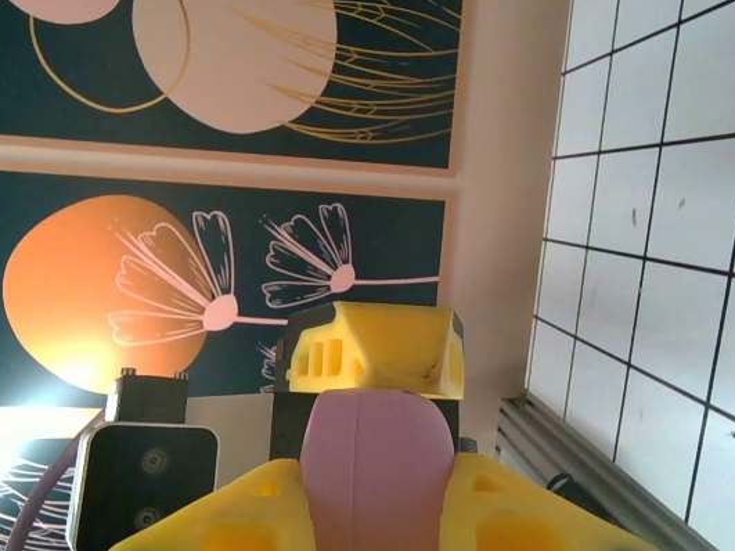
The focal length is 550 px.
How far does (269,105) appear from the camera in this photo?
0.711 metres

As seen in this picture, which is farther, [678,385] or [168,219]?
[168,219]

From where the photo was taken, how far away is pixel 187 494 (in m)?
0.173

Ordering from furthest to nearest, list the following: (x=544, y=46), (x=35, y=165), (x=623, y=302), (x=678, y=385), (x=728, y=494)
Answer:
(x=544, y=46), (x=35, y=165), (x=623, y=302), (x=678, y=385), (x=728, y=494)

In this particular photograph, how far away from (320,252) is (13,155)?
397 millimetres

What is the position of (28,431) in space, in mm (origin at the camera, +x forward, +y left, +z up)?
(715, 452, -208)

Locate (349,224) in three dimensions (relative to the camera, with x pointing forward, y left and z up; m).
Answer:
(0.743, 0.024, 0.068)

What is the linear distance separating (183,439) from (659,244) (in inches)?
17.38

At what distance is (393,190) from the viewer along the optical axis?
74.4cm

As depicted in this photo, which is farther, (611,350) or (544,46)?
(544,46)

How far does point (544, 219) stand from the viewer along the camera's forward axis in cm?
69.7

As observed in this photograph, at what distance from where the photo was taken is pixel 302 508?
76mm

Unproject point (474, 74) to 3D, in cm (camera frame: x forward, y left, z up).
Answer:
(73.6, -14.2, 26.9)

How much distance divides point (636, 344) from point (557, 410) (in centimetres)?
17.1

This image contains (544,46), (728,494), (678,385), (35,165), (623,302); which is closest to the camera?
(728,494)

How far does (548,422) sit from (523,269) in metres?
0.221

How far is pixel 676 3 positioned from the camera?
0.472 m

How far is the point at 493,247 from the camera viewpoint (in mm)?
766

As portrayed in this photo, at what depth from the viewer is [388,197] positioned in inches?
29.31

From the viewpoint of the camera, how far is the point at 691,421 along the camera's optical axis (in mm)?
424

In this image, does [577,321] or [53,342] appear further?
[53,342]

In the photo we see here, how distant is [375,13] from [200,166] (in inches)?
11.88

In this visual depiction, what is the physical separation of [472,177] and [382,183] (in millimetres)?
124
